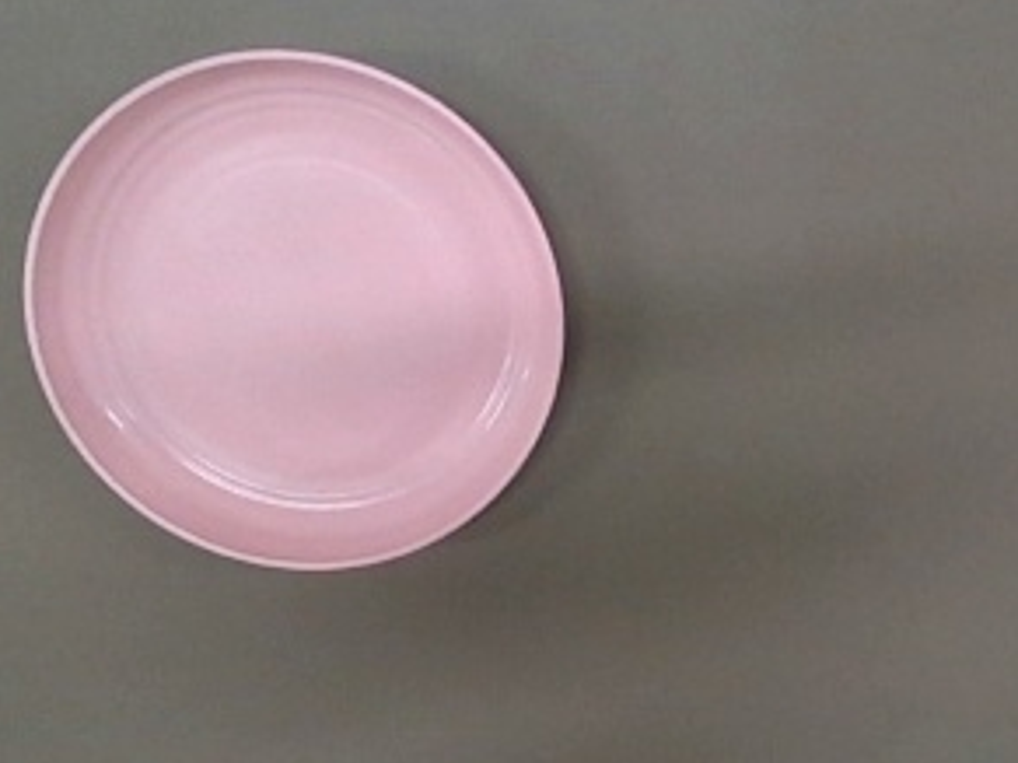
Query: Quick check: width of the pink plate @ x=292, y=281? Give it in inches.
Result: Around 7.8 inches
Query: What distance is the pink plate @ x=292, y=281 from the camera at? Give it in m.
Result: Around 0.522 meters
